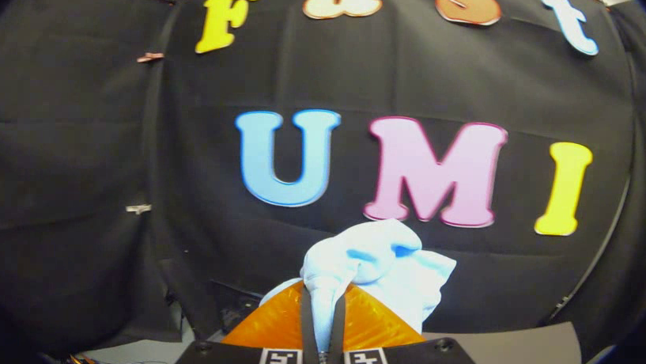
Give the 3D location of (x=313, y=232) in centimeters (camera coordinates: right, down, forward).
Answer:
(-2.9, 17.1, 75.7)

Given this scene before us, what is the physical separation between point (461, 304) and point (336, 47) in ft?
3.17

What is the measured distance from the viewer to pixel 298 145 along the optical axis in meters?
0.73

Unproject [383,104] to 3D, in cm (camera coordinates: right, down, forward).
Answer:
(15.7, -23.1, 63.7)

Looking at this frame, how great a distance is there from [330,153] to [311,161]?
2.43 inches

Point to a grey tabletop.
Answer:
(511, 351)

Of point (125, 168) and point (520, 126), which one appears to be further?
point (125, 168)

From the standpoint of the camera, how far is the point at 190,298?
103.6 centimetres

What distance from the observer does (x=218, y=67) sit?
788 millimetres

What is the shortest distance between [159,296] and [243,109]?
3.722 ft

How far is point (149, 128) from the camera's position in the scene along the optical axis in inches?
35.44

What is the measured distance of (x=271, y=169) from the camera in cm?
77.0

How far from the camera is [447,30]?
1.761 feet

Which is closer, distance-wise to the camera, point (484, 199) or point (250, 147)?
point (484, 199)

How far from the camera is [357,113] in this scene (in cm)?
66.3

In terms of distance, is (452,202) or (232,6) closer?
(452,202)

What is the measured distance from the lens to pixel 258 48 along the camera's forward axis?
2.388ft

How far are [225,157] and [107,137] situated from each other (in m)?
0.56
